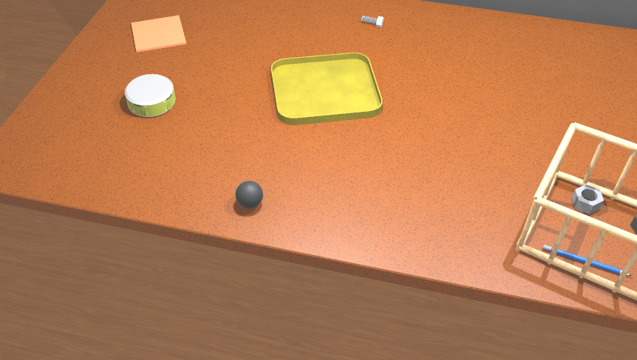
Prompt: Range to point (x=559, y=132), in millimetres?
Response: 1161 millimeters

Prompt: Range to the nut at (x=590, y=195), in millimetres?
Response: 1051 millimeters

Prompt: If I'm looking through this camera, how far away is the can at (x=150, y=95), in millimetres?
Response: 1170 millimeters

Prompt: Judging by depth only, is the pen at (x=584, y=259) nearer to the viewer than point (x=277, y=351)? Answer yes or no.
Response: Yes

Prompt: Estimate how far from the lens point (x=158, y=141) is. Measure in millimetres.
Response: 1142 millimeters

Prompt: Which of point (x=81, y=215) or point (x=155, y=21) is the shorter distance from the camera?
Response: Point (x=81, y=215)

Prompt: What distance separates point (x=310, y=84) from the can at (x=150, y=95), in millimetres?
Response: 289 millimeters

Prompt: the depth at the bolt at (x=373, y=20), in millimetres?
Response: 1368 millimeters

